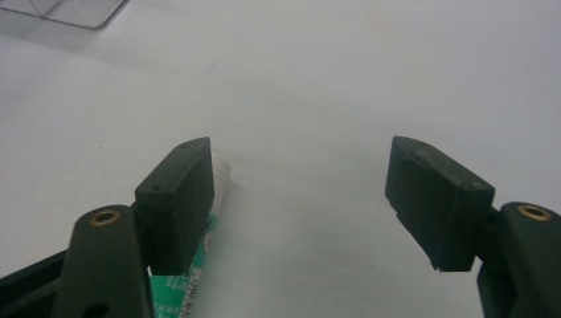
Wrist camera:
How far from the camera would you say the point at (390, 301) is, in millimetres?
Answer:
124 mm
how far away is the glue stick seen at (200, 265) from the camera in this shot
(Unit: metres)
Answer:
0.117 m
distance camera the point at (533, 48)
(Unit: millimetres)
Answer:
204 mm
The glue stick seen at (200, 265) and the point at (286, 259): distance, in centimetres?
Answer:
3.8 cm
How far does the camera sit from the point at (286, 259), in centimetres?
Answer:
13.1 cm
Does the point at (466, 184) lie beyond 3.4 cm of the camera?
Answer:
Yep
